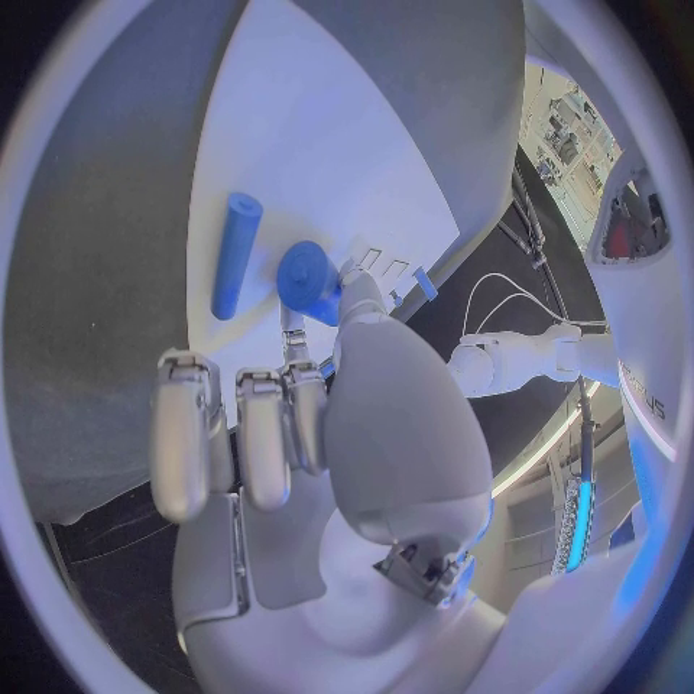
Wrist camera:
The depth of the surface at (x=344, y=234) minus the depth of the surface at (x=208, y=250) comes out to 0.05 meters.
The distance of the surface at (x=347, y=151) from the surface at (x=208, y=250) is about 0.08 meters.
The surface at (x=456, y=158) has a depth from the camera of 0.12 meters.
